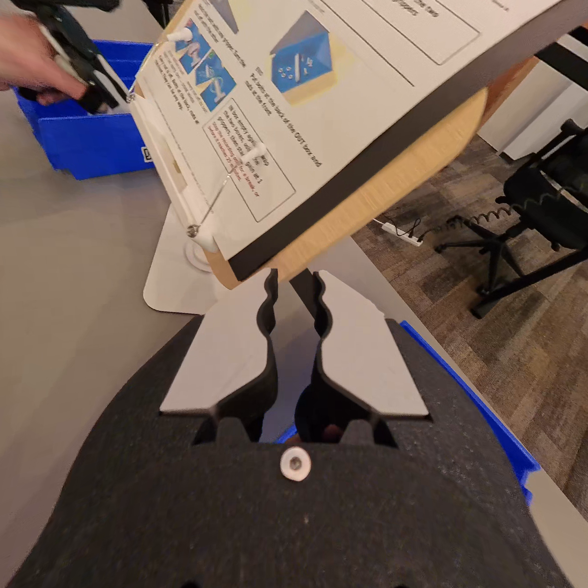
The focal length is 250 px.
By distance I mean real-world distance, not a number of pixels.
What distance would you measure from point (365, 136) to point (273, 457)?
0.198 m

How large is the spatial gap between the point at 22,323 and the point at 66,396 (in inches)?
4.30

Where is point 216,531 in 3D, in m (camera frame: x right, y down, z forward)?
(-0.013, 0.039, 0.041)

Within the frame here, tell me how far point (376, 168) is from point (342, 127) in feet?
0.144

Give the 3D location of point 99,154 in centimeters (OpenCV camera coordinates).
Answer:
(-30.8, -22.0, 39.0)

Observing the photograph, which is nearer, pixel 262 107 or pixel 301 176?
pixel 301 176

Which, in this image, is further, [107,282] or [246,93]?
[107,282]

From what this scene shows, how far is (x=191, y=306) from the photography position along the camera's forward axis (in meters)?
0.356

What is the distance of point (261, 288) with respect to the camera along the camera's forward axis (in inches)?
4.27

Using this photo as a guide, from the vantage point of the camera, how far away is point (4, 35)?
0.975ft

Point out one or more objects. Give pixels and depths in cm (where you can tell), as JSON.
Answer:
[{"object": "tilted wooden board", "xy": [366, 206], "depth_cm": 17.2}, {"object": "grey bench", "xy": [63, 286], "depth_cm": 32.7}, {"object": "office chair", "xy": [540, 206]}, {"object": "printed sheet", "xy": [318, 95], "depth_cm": 19.3}]

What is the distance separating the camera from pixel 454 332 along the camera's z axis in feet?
4.725

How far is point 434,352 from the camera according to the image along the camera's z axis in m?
0.310

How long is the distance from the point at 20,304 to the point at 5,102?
1.389ft

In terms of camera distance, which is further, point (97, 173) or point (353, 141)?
point (97, 173)

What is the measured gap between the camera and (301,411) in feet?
1.046

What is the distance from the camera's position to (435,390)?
6.8 centimetres

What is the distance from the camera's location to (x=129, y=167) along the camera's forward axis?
1.431ft
